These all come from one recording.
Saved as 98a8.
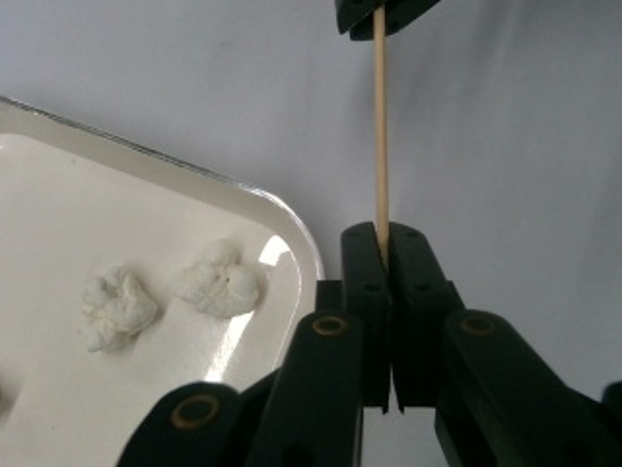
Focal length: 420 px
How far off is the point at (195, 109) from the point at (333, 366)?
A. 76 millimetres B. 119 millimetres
B. 119 millimetres

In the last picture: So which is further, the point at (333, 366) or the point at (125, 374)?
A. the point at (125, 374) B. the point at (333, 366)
A. the point at (125, 374)

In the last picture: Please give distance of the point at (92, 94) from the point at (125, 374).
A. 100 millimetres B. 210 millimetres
A. 100 millimetres

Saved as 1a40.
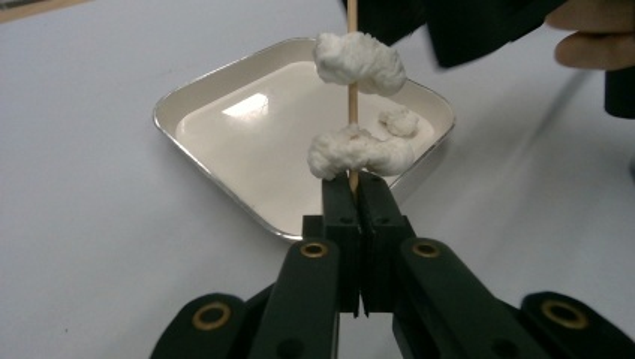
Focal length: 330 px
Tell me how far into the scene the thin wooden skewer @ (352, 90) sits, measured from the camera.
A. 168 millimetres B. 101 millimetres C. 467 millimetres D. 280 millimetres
B. 101 millimetres

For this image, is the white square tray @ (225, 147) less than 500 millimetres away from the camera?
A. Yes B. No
A. Yes

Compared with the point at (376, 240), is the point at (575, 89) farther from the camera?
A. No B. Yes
B. Yes

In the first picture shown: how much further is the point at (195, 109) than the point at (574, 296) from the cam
22 millimetres

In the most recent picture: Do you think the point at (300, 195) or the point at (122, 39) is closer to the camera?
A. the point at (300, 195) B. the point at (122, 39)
A. the point at (300, 195)

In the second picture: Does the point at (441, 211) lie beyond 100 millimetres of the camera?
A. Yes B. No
A. Yes

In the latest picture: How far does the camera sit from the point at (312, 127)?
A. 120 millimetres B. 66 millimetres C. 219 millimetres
C. 219 millimetres

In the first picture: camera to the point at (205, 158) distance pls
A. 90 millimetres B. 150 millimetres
B. 150 millimetres

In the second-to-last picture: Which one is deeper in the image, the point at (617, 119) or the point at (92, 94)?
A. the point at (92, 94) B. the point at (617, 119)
A. the point at (92, 94)

